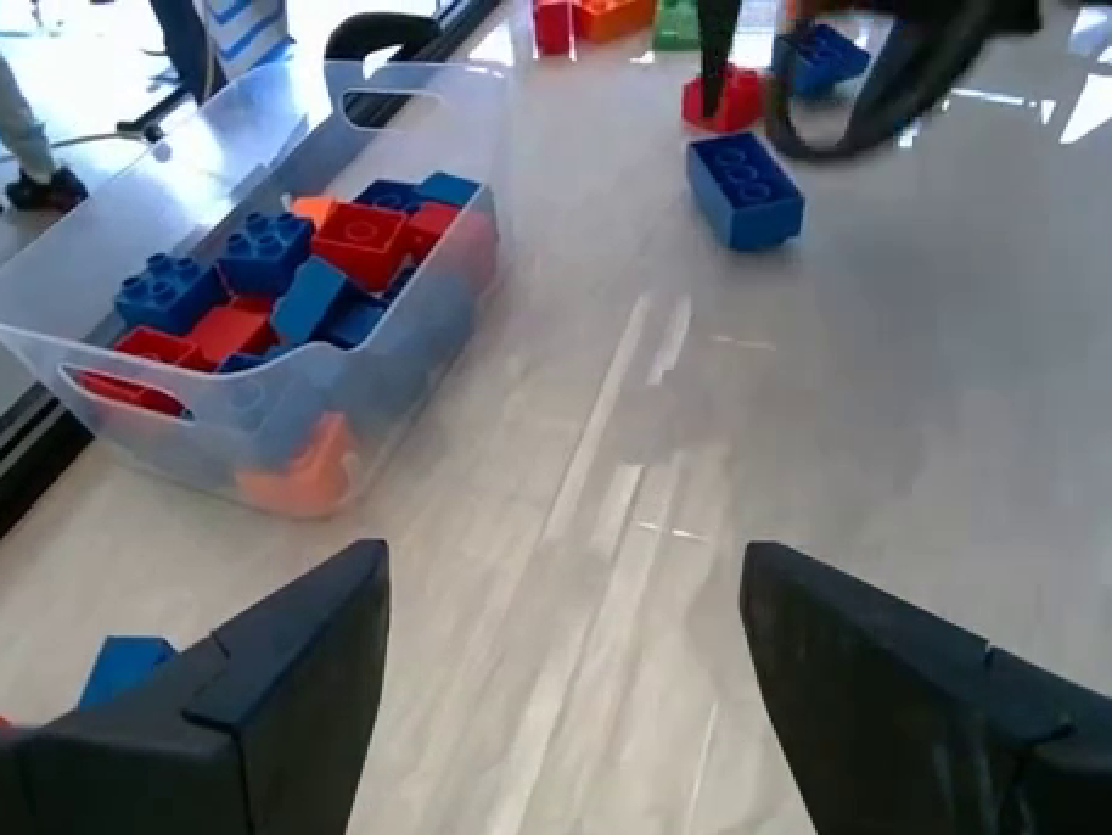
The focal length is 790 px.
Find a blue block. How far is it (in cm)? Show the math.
Pixel: (748, 198)
Endpoints: (705, 212), (778, 168)
Span in pixels = sqrt((778 - 705)**2 + (212 - 168)**2) = 85 px
Real span ~ 3.8 cm
Depth = focal length * real span / span in pixels = 790 * 3.8 / 85 = 35.3 cm
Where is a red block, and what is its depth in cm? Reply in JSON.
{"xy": [358, 242], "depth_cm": 33.3}
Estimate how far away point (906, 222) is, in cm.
34.8
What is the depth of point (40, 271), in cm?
29.8
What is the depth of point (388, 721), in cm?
23.4
